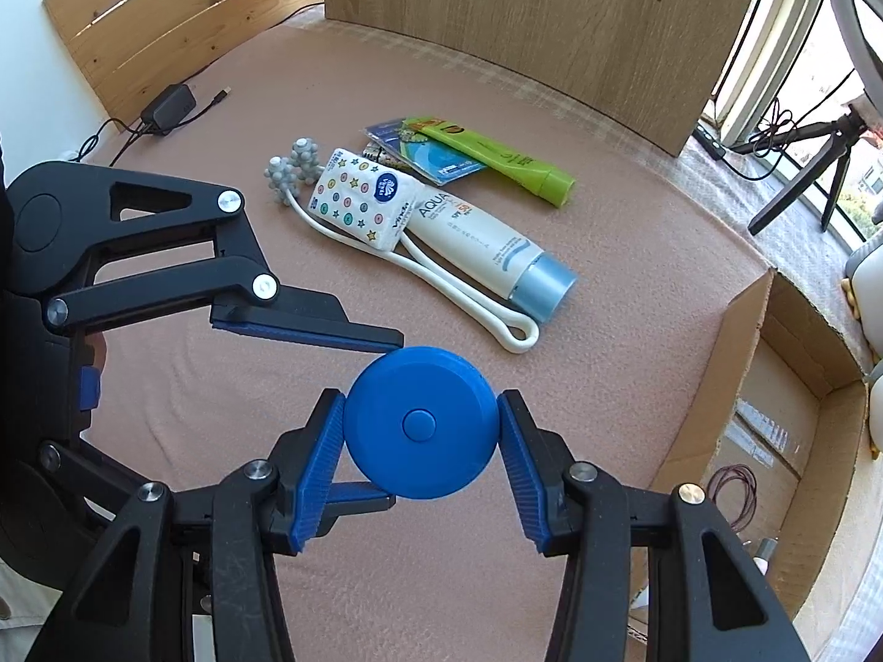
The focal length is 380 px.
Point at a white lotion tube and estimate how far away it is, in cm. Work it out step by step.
Pixel: (459, 231)
Opposite edges: (471, 276), (506, 224)
Span in the image = √((506 - 471)² + (276 - 224)²) = 63 px
Physical span ≈ 4.1 cm
Depth = focal length × physical span / span in the image = 380 × 4.1 / 63 = 24.7 cm
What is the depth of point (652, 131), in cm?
29.8
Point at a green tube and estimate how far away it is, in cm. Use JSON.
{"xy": [541, 178], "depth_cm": 25.7}
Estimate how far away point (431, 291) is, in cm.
24.6
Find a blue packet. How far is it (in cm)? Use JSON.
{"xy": [432, 158], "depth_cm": 27.5}
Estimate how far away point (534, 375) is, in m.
0.22
